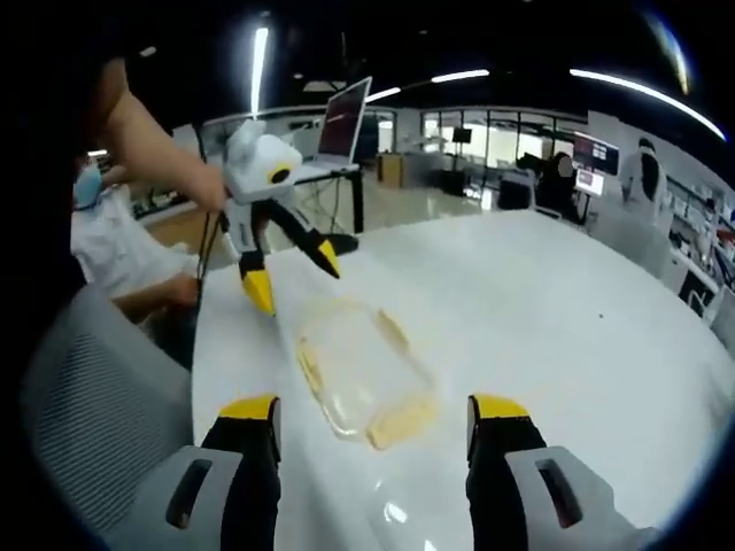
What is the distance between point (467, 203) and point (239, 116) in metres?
4.913

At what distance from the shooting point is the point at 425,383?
0.751 feet

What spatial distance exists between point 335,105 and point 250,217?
0.638 m

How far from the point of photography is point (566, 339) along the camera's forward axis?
0.259 metres

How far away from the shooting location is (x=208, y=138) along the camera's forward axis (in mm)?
3589

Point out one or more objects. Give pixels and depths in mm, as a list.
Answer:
- container (362, 373): 243 mm
- counter (551, 310): 316 mm

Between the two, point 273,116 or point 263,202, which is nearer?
point 263,202

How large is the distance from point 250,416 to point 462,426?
18.6cm

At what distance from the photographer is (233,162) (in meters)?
0.203

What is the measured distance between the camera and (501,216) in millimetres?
756

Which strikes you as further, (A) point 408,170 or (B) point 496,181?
(A) point 408,170

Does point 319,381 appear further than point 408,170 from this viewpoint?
No

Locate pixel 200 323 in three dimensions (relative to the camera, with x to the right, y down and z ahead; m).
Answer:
(-0.261, 0.061, 0.302)

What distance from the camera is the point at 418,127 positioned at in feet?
14.965

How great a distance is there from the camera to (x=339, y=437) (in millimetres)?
180

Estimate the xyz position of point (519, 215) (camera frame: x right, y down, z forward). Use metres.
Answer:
(0.582, -0.267, 0.804)

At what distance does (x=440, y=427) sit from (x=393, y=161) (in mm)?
4992

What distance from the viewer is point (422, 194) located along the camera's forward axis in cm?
426.4
